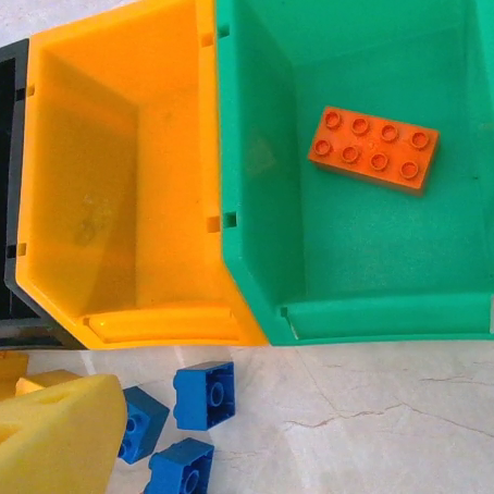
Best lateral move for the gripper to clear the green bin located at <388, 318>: left.
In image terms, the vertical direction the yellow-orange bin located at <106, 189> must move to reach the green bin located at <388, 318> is down.
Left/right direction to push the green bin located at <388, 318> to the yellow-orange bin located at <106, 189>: left.
